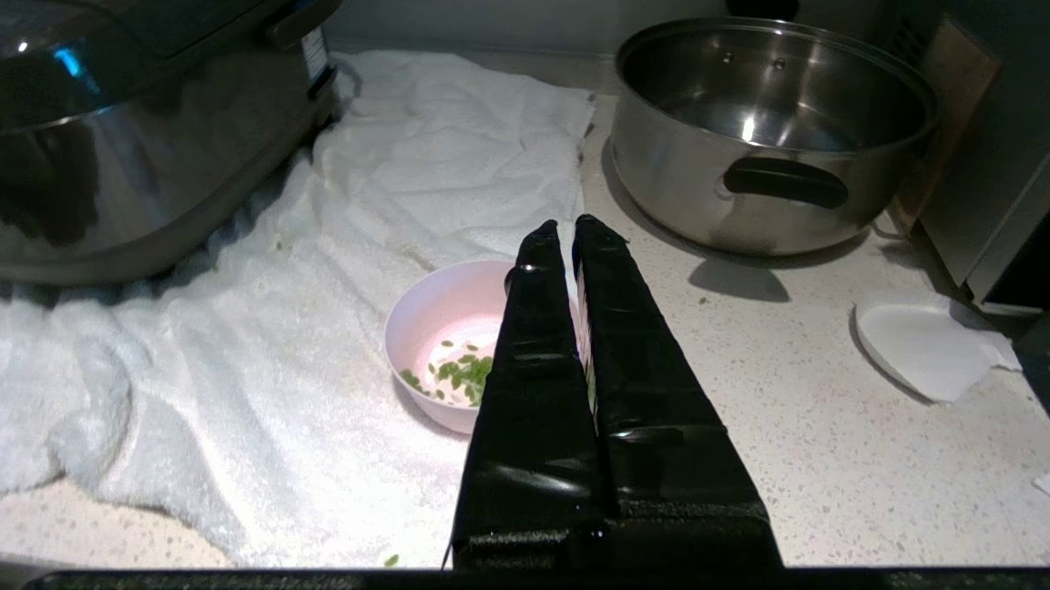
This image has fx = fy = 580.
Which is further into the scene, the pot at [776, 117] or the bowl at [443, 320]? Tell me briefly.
The pot.
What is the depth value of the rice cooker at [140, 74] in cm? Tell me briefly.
Roughly 34.0 centimetres from the viewpoint.
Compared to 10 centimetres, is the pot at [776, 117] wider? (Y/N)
Y.
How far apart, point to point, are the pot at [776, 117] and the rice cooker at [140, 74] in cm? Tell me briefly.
I'd say 52.1 centimetres.
